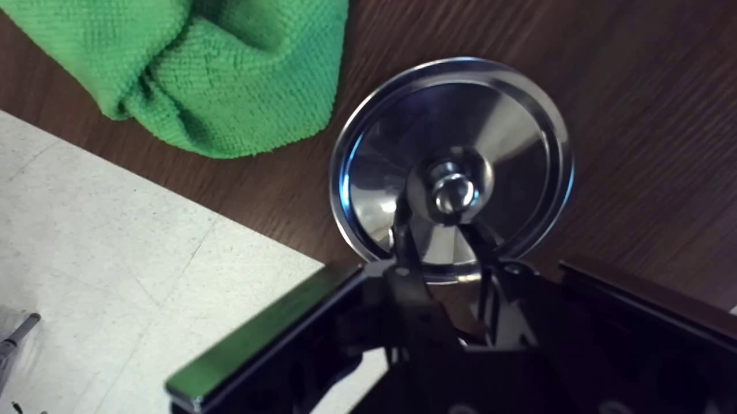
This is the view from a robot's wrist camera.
The direct distance between the whole lid at (521, 124) and point (614, 284) works out to 7.0 cm.
The whole lid at (521, 124) lies at roughly 16.0 cm from the camera.
Of point (19, 381) and point (640, 373), the more remote from the camera is point (19, 381).
Between point (373, 288) and point (692, 160), the greater distance from the camera belongs to point (692, 160).
Seen from the camera, point (388, 56) lies at a depth of 15.2 cm.
In this photo, of point (361, 260) and point (614, 284), the one closer to the camera is point (614, 284).
